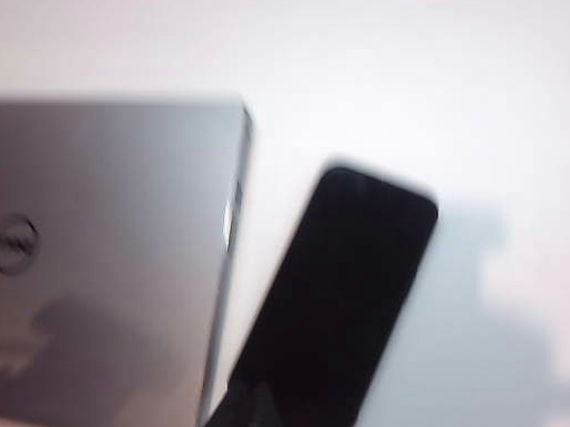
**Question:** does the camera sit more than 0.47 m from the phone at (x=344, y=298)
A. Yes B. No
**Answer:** B

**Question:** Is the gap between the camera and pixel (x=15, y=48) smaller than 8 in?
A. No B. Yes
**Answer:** A

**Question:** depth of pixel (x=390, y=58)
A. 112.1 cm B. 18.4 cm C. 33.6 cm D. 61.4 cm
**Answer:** C

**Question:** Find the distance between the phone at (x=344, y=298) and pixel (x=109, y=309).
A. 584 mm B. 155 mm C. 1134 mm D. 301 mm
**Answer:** B

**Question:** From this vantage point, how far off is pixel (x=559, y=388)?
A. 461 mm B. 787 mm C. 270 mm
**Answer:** C

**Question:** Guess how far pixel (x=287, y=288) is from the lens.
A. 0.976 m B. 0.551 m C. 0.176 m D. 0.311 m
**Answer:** D

